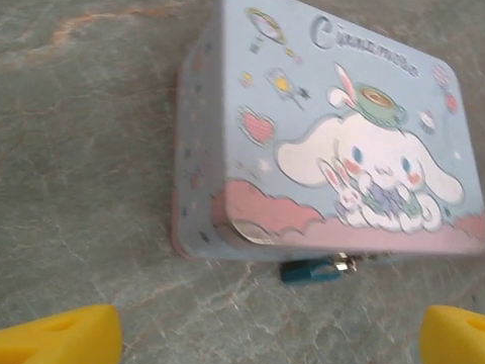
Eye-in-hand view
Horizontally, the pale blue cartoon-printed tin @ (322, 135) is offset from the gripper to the right.
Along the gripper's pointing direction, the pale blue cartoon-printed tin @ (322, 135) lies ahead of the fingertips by 108 mm.
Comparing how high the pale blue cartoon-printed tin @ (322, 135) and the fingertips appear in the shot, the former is higher.
